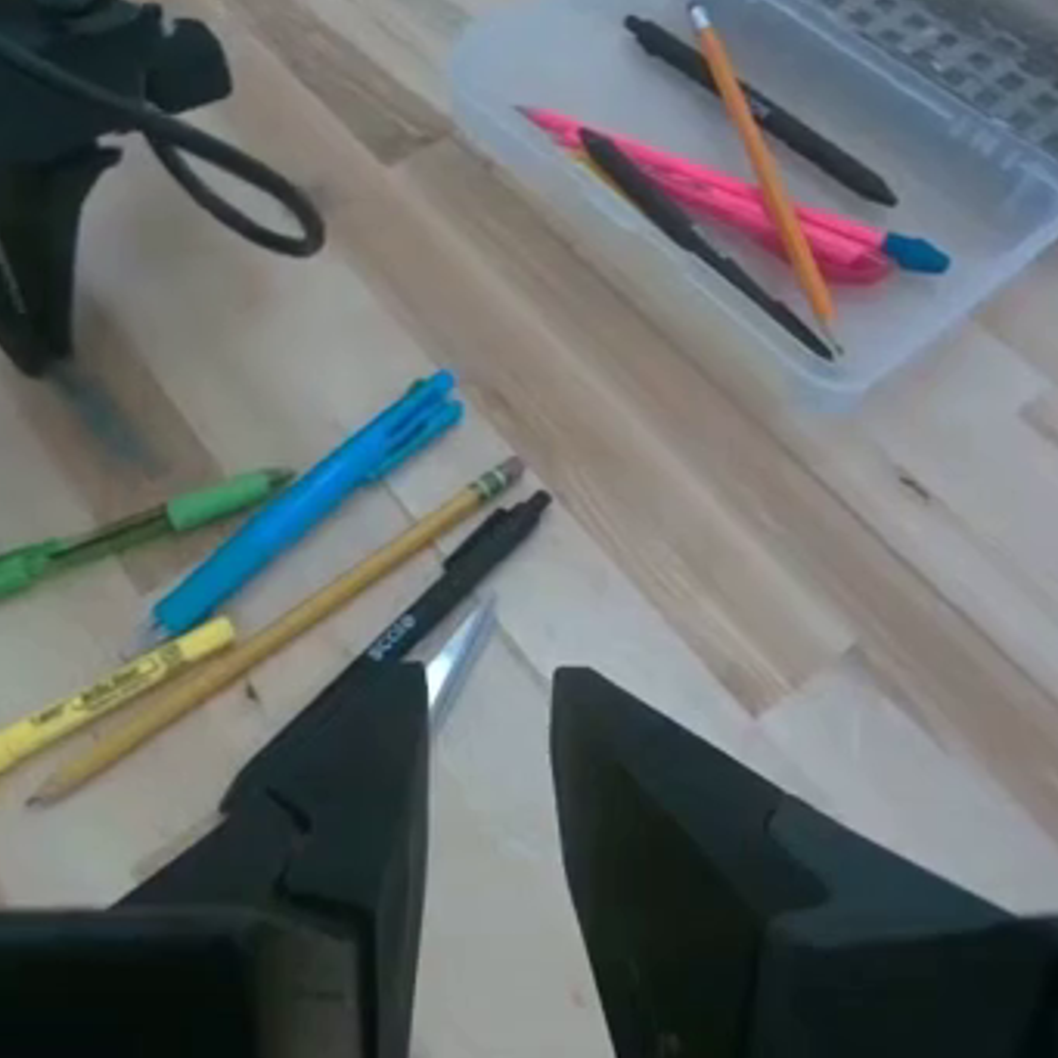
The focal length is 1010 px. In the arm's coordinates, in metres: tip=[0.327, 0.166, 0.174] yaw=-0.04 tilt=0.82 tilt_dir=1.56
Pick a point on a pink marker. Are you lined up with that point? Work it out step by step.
Pink marker: at (677, 172)
Spot straight below the gripper: (445, 906)
Error right in the image ≈ 0.098 m
Error up in the image ≈ 0.276 m
Image right, in the arm's axes = (cos(yaw), sin(yaw)) = (cos(-0.04), sin(-0.04)) = (0.999, -0.040)
Image up, in the arm's axes = (-sin(yaw), cos(yaw)) = (0.040, 0.999)
Move = error right · image right + error up · image up = 0.098 · (0.999, -0.040) + 0.276 · (0.040, 0.999) = (0.109, 0.272) m
New position = tip + move = (0.327, 0.166) + (0.109, 0.272) = (0.436, 0.438) m
Length of the move = √(0.109² + 0.272²) = 0.293 m
Lined up (within 0.02 m)? 0.293 ≥ 0.02, so no
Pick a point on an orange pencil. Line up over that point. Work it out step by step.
Orange pencil: at (764, 141)
Spot straight below the gripper: (445, 906)
Error right in the image ≈ 0.130 m
Error up in the image ≈ 0.280 m
Image right, in the arm's axes = (cos(yaw), sin(yaw)) = (cos(-0.04), sin(-0.04)) = (0.999, -0.040)
Image up, in the arm's axes = (-sin(yaw), cos(yaw)) = (0.040, 0.999)
Move = error right · image right + error up · image up = 0.130 · (0.999, -0.040) + 0.280 · (0.040, 0.999) = (0.141, 0.275) m
New position = tip + move = (0.327, 0.166) + (0.141, 0.275) = (0.468, 0.441) m
Length of the move = √(0.141² + 0.275²) = 0.309 m
Lined up before the move (within 0.02 m)? 0.309 ≥ 0.02, so no
